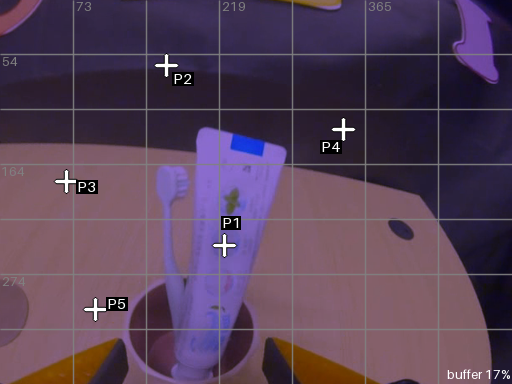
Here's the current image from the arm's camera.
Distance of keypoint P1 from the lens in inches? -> 3.9
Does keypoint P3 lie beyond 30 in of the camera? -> nope
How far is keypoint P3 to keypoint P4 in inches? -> 18.4
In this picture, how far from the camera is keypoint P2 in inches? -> 15.0
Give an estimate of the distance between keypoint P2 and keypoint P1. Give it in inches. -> 15.7
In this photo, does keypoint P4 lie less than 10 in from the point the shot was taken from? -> nope
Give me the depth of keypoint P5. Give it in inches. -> 7.7
